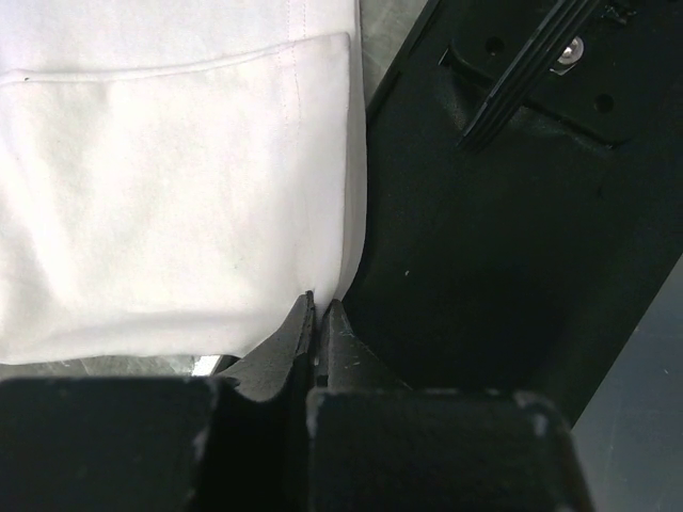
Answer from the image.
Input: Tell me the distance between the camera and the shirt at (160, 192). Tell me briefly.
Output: Roughly 6.4 in.
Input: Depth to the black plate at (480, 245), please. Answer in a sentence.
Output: Its depth is about 5.8 in.
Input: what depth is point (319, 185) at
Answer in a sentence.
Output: It's 6.1 in away.
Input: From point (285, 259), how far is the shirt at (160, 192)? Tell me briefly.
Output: ~2.2 in
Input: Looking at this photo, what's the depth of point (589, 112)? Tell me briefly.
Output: Looks like 5.4 in.
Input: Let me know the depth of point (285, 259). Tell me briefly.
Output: Looks like 6.2 in.
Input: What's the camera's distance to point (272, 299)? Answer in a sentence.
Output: It's about 6.2 in away.
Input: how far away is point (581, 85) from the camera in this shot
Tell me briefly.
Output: Depth: 5.5 in.
